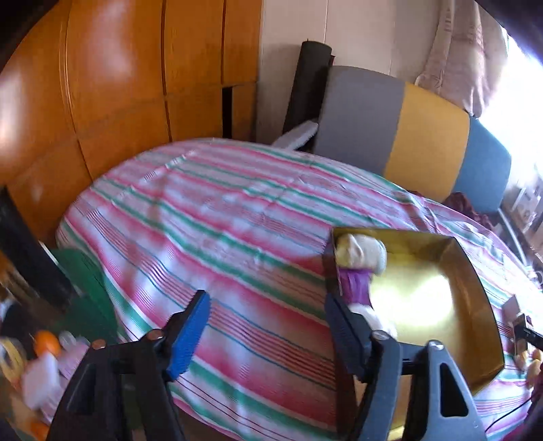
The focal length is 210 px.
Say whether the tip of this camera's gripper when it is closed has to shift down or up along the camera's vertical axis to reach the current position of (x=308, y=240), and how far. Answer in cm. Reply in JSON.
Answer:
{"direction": "up", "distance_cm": 3.0}

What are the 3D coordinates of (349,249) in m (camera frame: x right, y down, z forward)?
(0.107, 0.017, 0.256)

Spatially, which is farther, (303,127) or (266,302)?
(303,127)

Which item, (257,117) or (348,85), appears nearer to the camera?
(348,85)

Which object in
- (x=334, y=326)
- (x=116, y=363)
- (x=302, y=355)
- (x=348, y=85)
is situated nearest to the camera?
(x=116, y=363)

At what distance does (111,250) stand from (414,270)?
51.9 cm

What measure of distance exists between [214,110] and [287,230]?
89.2 cm

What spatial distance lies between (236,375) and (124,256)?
0.247m

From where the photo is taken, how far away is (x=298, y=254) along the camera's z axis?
30.8cm

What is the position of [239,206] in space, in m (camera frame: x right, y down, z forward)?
(-0.050, -0.056, 0.381)

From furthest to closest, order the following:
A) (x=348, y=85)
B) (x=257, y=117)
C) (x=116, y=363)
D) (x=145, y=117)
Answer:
1. (x=257, y=117)
2. (x=348, y=85)
3. (x=145, y=117)
4. (x=116, y=363)

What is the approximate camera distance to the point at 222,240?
0.320 metres

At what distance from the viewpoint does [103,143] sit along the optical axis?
46.9cm

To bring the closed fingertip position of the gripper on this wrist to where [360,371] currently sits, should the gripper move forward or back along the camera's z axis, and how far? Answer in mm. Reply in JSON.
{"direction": "back", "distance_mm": 71}

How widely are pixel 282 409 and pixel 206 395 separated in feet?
0.261

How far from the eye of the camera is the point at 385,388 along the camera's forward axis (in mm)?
44

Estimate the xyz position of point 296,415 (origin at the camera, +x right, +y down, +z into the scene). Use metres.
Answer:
(0.030, 0.182, 0.153)

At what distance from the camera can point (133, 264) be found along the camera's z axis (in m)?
0.270

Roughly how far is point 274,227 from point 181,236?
0.154 meters

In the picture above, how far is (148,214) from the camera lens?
353 millimetres

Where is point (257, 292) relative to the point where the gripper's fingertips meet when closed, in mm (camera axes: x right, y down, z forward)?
(-12, 37, 129)

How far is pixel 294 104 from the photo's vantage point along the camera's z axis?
3.120 feet

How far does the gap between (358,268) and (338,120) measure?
0.873 meters

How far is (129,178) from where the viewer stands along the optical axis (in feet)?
1.493

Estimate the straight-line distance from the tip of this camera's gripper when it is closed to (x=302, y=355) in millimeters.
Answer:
127

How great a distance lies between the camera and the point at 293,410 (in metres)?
0.157

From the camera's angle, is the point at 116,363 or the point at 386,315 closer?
the point at 116,363
